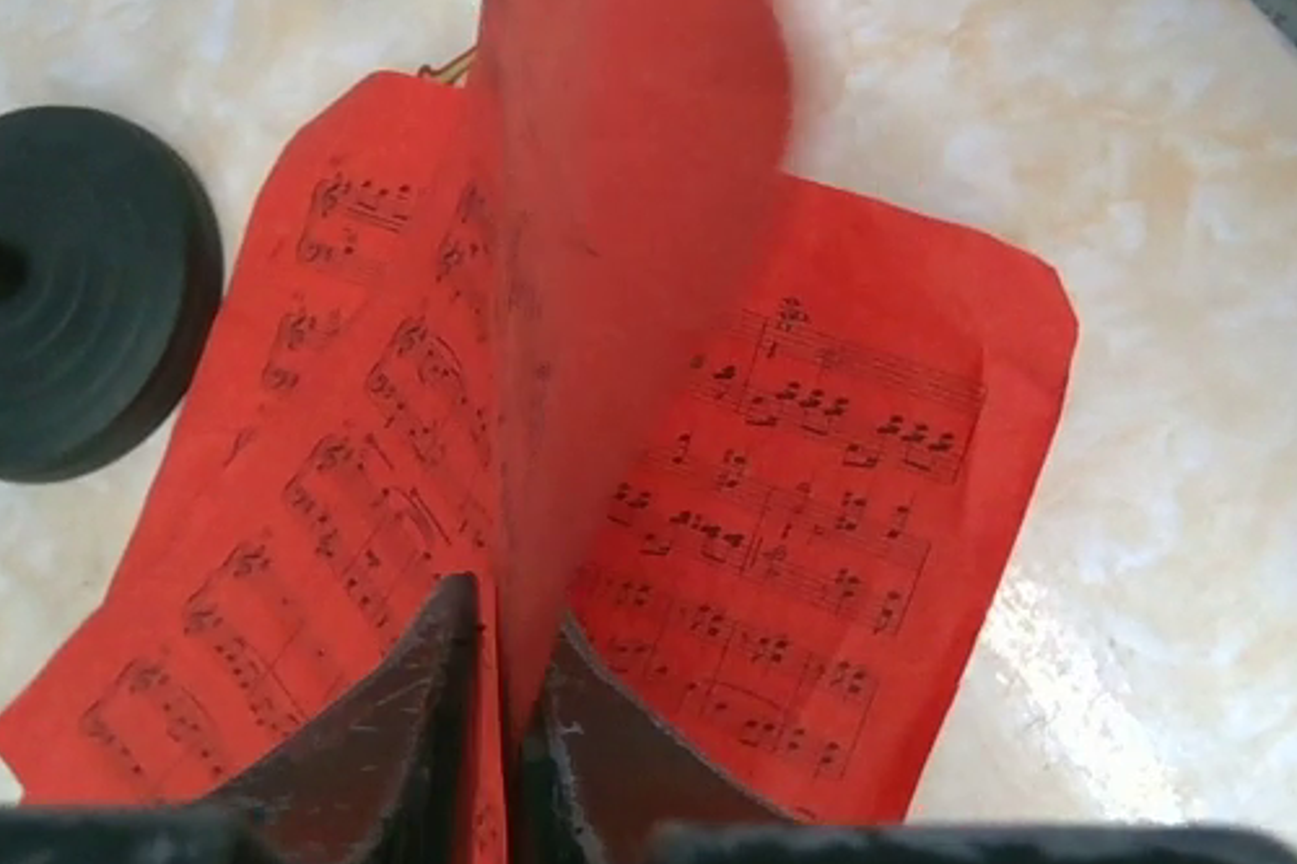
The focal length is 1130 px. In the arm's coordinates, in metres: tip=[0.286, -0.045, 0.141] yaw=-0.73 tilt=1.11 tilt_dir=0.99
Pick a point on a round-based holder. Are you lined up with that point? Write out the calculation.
Round-based holder: at (40, 377)
Spot straight below the gripper: (647, 635)
Error right in the image ~ -0.162 m
Error up in the image ~ 0.068 m
Image right, in the arm's axes = (cos(yaw), sin(yaw)) = (cos(-0.73), sin(-0.73)) = (0.745, -0.667)
Image up, in the arm's axes = (-sin(yaw), cos(yaw)) = (0.667, 0.745)
Move = error right * image right + error up * image up = -0.162 * (0.745, -0.667) + 0.068 * (0.667, 0.745) = (-0.075, 0.159) m
New position = tip + move = (0.286, -0.045) + (-0.075, 0.159) = (0.211, 0.114) m
Distance to move = sqrt((-0.075)**2 + 0.159**2) = 0.176 m
Lined up (within 0.02 m)? 0.176 >= 0.02, so no
